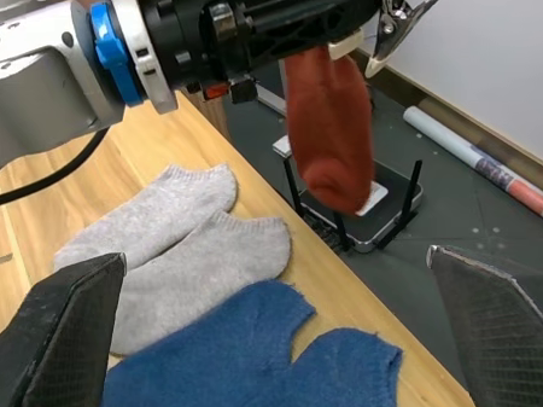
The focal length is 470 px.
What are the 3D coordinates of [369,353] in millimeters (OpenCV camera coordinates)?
(68, 105, 333)

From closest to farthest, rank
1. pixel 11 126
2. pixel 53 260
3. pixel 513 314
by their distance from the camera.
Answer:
1. pixel 513 314
2. pixel 11 126
3. pixel 53 260

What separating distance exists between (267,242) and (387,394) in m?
0.155

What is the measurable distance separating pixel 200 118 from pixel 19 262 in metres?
0.251

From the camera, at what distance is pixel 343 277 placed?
385mm

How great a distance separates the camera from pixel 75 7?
0.690ft

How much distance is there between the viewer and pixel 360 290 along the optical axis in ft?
1.229

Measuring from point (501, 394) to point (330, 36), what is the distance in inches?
7.52

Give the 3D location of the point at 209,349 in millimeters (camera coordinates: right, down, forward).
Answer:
(-48, 111, 353)

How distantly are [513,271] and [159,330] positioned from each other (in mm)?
326

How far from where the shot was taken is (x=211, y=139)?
52.0cm

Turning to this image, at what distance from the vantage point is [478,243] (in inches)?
43.69

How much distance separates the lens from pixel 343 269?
389 millimetres

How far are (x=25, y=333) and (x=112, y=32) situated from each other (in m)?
0.176

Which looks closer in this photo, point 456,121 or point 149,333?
point 149,333

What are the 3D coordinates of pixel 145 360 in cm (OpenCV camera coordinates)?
(-9.7, 12.0, 35.2)

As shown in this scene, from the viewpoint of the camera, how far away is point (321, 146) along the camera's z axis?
370 millimetres

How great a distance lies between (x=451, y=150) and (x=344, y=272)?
983 millimetres

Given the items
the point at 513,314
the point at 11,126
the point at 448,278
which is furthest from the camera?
the point at 11,126

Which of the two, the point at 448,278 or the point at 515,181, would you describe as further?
the point at 515,181

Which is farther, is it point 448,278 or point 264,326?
point 264,326

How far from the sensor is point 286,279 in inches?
15.21

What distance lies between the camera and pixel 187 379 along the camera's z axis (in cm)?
34.0
